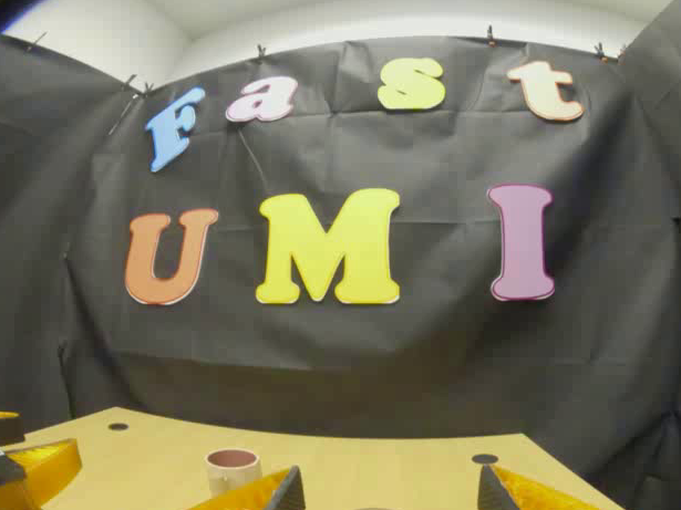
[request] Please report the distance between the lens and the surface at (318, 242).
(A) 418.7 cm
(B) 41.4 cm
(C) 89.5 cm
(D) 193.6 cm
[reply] C
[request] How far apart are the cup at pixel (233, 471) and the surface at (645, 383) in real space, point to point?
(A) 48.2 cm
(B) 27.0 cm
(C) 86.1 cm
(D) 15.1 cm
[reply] C
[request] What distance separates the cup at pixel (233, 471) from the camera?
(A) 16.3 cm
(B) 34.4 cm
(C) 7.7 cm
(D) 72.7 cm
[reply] B
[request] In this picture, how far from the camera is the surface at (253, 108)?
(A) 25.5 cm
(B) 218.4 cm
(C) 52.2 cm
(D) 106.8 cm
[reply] D
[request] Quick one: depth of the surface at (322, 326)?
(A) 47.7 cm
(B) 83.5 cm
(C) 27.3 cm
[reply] B
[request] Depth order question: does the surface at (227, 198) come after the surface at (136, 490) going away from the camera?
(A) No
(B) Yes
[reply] B
